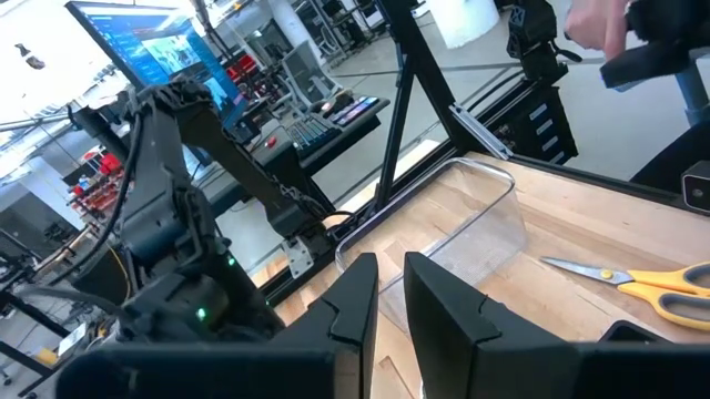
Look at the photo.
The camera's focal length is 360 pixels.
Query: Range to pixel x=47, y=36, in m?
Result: The z-distance from the camera to pixel x=47, y=36 is 3.611 m.
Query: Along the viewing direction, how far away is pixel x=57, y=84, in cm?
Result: Measured from the camera, pixel x=57, y=84 is 380.6 cm away.
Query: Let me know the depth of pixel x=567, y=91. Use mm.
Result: Pixel x=567, y=91 has a depth from the camera of 2320 mm.
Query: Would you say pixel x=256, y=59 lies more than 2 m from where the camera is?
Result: yes
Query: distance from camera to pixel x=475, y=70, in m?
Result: Pixel x=475, y=70 lies at roughly 3.382 m from the camera.
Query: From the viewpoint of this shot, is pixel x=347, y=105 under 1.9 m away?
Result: yes
